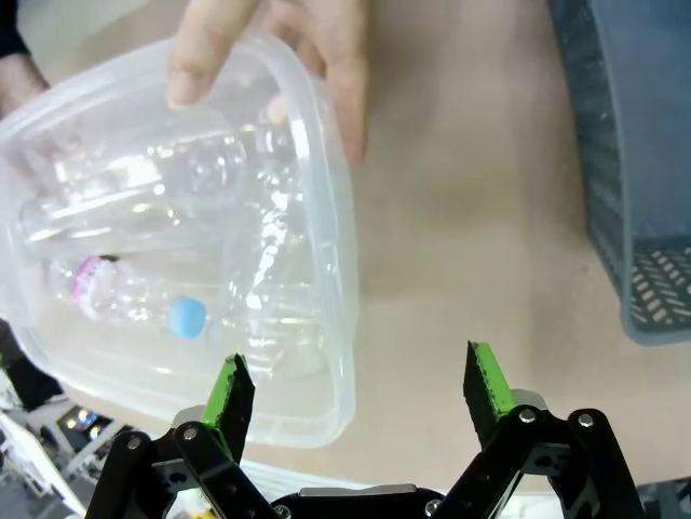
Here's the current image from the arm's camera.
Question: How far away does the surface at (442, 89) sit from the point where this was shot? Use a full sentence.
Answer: From the viewpoint of this photo, the surface at (442, 89) is 27.0 cm away.

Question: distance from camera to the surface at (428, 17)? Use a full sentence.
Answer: The depth of the surface at (428, 17) is 25.1 cm.

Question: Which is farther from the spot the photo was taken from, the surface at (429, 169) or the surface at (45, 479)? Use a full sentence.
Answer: Between the surface at (45, 479) and the surface at (429, 169), the one that lies farther from the camera is the surface at (45, 479).

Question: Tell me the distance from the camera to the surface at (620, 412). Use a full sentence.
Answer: The photo places the surface at (620, 412) at a depth of 31.4 cm.

